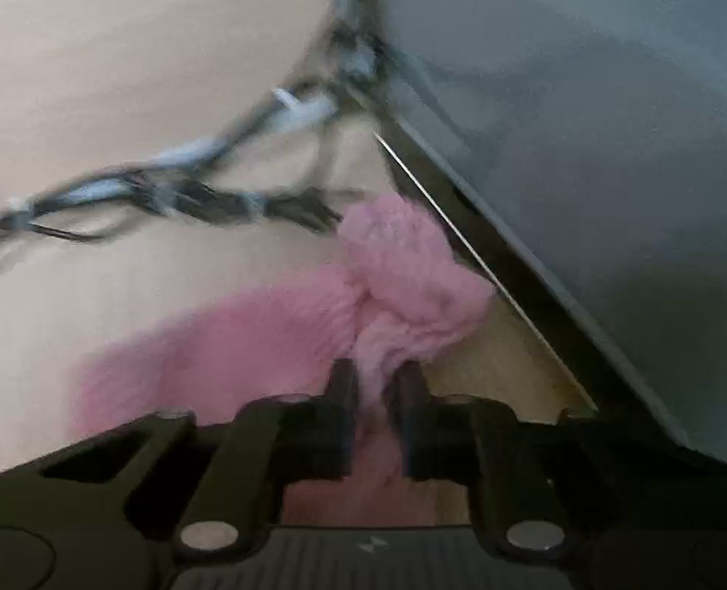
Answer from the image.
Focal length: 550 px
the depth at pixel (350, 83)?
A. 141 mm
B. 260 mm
B
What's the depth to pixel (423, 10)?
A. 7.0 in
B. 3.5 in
A
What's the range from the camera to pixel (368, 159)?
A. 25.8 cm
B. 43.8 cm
A
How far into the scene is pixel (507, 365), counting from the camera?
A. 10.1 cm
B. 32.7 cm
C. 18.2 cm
C
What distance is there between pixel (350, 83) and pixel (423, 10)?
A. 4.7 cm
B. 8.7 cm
B
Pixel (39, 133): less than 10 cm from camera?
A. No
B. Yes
A
